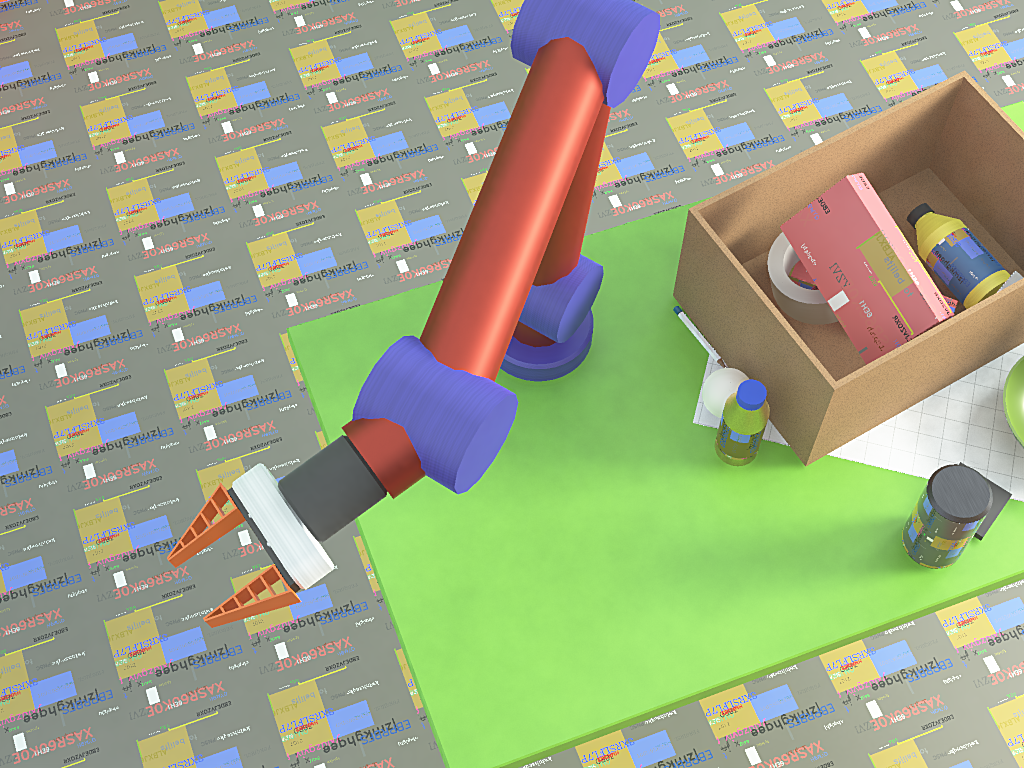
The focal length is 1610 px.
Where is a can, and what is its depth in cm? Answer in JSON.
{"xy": [946, 516], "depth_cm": 160.7}
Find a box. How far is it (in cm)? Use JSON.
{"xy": [865, 268], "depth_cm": 169.8}
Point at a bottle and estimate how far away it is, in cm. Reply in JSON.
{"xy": [956, 256], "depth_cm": 183.7}
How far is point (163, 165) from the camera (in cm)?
287.0
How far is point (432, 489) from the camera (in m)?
1.75
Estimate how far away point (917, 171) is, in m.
1.96
